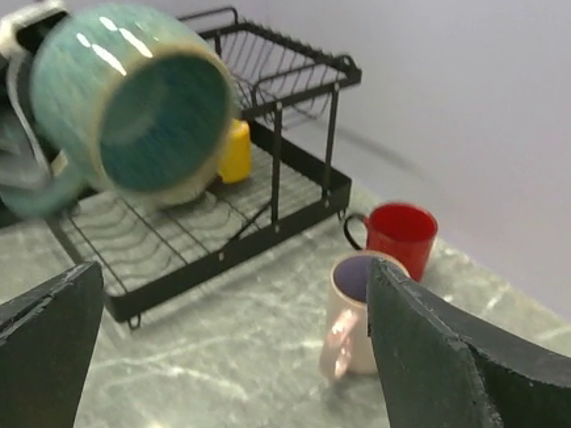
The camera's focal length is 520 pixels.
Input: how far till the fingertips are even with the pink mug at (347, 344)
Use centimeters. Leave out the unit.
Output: 15.8
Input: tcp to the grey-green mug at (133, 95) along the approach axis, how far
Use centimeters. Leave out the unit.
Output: 16.0
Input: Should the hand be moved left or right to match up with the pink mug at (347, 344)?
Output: right
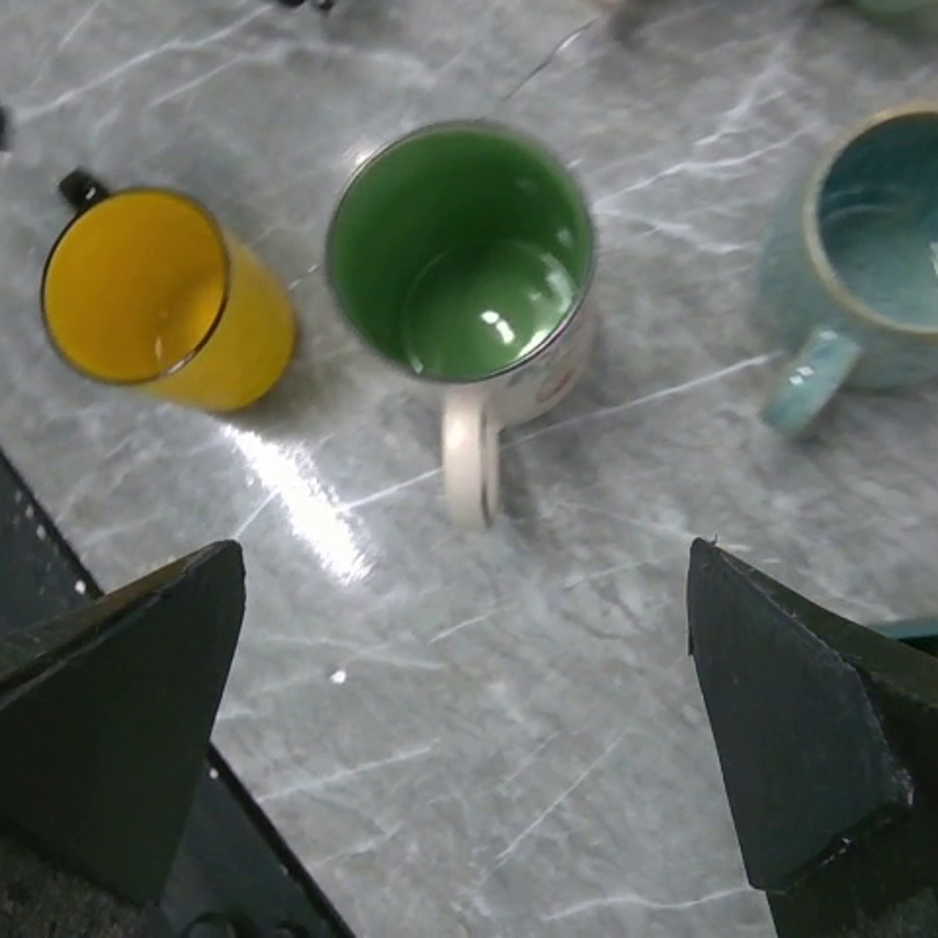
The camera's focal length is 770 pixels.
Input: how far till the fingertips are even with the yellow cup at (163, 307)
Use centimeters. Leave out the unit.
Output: 23.9
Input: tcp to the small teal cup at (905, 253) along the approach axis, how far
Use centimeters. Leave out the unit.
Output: 22.3
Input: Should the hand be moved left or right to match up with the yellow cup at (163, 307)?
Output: left
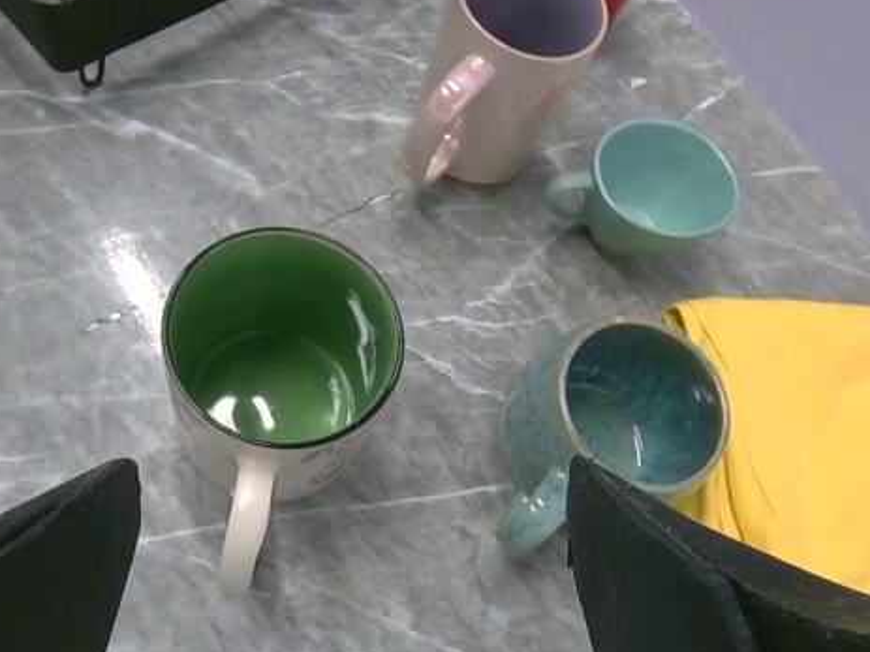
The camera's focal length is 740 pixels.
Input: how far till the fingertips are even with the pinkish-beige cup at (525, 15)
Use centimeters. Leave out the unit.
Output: 36.6
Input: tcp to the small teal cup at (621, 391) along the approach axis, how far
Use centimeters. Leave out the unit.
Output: 19.4
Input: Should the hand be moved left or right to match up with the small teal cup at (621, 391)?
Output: right
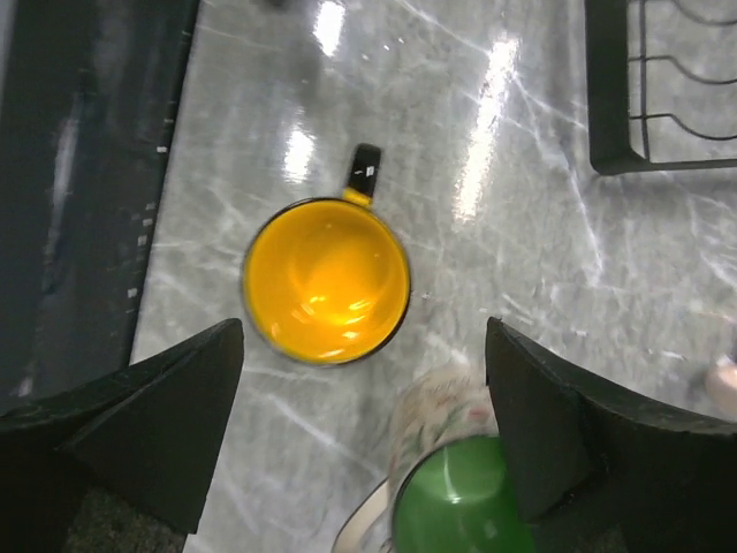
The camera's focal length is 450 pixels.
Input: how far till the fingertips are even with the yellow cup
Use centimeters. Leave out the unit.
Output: 12.3
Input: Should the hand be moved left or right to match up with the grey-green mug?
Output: right
